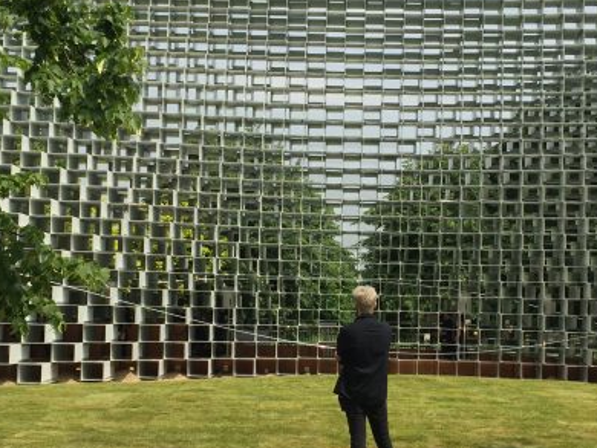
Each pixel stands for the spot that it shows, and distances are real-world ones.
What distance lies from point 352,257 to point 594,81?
571 centimetres

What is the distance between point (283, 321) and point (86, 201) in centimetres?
427

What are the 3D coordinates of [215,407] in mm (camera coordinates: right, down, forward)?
(-1134, 2505, 11657)

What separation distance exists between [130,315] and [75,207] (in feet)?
7.24

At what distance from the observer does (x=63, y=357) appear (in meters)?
15.0

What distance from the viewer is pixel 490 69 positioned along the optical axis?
16.7 m

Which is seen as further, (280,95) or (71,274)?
(280,95)

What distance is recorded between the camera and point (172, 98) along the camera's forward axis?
16.5 metres

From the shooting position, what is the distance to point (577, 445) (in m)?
9.58

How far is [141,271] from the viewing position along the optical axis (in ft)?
51.8

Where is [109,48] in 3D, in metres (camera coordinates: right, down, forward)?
(-1.24, -1.15, 5.70)

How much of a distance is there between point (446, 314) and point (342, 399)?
9.07 metres

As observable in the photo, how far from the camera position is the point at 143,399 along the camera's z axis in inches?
486

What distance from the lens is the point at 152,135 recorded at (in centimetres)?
1638

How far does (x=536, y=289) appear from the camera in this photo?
52.9ft

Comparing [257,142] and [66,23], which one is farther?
[257,142]

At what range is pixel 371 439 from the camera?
953cm

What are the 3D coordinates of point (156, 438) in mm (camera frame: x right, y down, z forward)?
(-1593, 2416, 9649)

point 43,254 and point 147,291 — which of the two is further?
point 147,291

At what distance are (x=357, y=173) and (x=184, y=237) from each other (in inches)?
140

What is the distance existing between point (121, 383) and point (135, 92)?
9.78 meters
